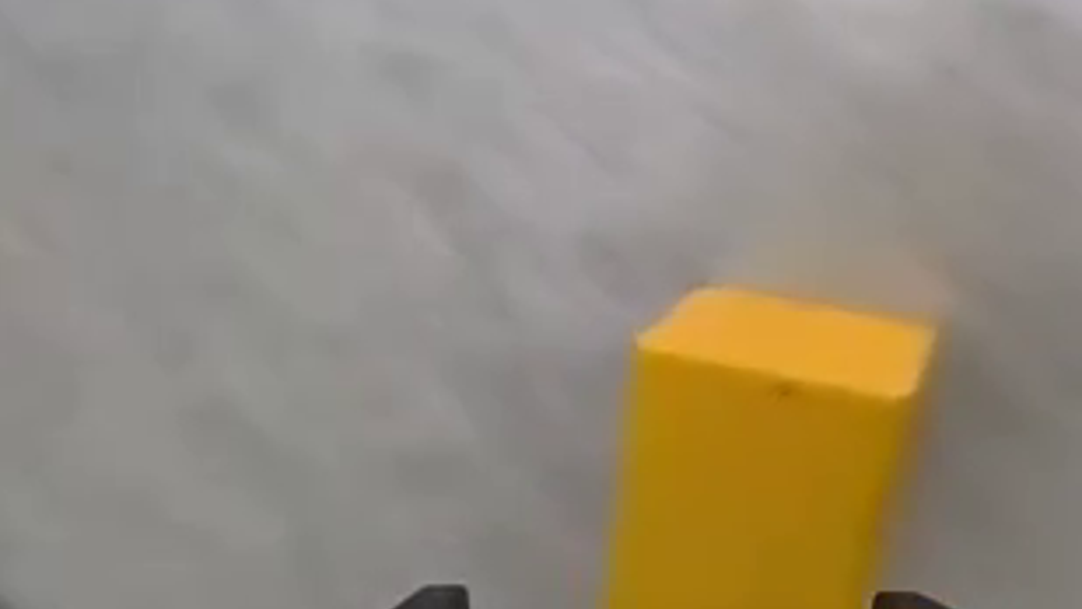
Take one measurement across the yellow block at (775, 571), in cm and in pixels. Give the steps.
Physical size ≈ 2.7 cm
Edge pixels: (614, 535), (870, 593)
Apparent size = √((870 - 614)² + (593 - 535)²) = 262 px
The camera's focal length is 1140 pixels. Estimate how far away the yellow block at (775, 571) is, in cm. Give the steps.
Depth = focal length · physical size / apparent size = 1140 · 2.7 / 262 = 11.7 cm
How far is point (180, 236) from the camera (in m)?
0.178
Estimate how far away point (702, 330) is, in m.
0.124
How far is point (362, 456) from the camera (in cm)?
17.9
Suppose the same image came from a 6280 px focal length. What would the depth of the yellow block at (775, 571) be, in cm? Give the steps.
Depth = focal length · physical size / apparent size = 6280 · 2.7 / 262 = 64.7 cm
